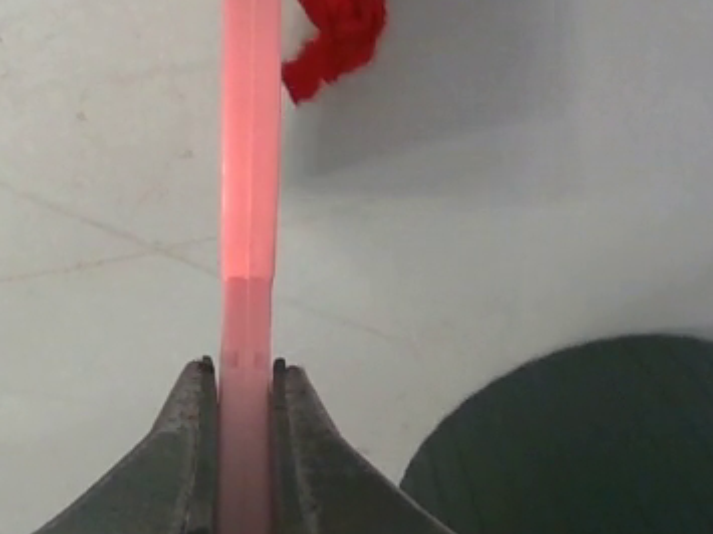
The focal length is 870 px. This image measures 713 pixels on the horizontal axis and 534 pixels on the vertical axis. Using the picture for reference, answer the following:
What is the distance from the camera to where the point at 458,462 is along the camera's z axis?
1.102 ft

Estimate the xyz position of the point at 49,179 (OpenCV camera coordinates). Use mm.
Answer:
(-103, -29, 281)

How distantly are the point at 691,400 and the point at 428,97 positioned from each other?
14.3cm

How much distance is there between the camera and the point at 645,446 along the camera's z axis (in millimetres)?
300

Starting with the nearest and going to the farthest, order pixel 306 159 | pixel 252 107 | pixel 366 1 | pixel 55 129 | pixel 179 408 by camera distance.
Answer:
pixel 179 408 → pixel 252 107 → pixel 366 1 → pixel 55 129 → pixel 306 159

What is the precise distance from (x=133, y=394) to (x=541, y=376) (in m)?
0.158

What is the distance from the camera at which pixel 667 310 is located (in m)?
0.350

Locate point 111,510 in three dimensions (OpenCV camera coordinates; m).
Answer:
(-0.024, 0.024, 0.081)

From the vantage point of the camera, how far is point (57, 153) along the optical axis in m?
0.277

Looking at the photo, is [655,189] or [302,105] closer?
[302,105]

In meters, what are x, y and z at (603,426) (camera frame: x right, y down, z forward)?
(0.085, 0.056, 0.312)

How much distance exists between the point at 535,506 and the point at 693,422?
0.064 meters

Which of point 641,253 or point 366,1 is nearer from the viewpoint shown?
point 366,1

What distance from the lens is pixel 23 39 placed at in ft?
0.841

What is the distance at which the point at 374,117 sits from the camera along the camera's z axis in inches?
11.37

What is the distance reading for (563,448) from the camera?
30.8 cm

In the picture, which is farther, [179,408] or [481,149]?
[481,149]

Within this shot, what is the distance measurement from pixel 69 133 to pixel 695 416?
9.19 inches

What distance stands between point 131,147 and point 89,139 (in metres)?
0.014

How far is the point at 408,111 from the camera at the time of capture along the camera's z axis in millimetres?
290

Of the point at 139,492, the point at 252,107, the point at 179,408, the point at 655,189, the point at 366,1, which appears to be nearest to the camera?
the point at 139,492

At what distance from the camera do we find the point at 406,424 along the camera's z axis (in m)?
0.360
